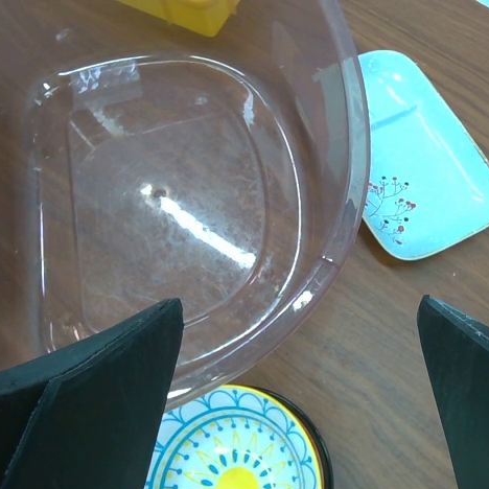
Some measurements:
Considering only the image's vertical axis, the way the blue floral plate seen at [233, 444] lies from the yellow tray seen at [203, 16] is down.
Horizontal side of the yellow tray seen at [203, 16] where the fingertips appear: right
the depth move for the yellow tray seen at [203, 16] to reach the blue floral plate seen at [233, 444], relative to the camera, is closer
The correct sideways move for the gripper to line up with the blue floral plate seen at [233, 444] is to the left.
